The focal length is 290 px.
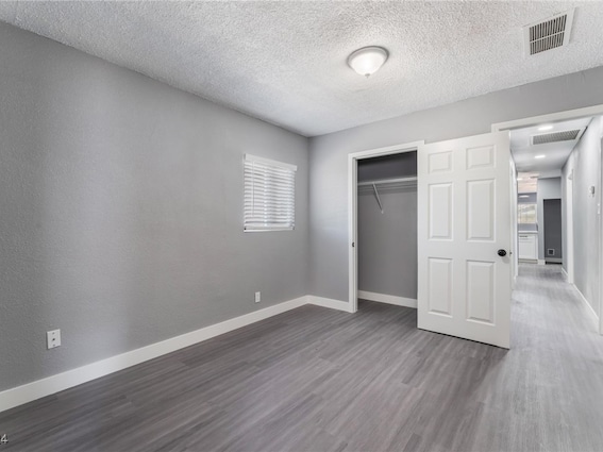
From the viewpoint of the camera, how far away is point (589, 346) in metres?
3.09

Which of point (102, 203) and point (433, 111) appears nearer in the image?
point (102, 203)

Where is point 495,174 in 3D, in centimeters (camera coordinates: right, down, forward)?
(198, -53, 311)

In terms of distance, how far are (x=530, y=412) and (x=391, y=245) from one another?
2864 mm

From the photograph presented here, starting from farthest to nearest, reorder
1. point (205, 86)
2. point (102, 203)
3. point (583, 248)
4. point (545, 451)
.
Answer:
point (583, 248) > point (205, 86) > point (102, 203) > point (545, 451)

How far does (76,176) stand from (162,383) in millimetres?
1762

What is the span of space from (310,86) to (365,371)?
8.94 feet

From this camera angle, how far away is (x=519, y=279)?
689cm

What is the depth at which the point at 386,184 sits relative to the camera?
4753 mm

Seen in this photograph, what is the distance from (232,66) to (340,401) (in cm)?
283

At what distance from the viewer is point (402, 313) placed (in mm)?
4173

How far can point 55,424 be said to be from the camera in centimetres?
175

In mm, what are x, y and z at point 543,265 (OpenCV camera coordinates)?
(7231, 1176, 9096)

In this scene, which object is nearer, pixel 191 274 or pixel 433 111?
pixel 191 274

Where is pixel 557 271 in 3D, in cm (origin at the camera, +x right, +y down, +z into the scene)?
(660, 118, 787)

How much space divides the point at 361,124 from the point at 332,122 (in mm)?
420

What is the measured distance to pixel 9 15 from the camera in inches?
72.8

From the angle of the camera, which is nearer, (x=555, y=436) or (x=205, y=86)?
(x=555, y=436)

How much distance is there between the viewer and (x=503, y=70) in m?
2.74

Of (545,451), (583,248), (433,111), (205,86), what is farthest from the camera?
(583,248)

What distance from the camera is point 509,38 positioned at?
7.45ft

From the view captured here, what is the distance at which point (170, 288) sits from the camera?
2.82 metres

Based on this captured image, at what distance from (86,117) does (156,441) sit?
2380mm
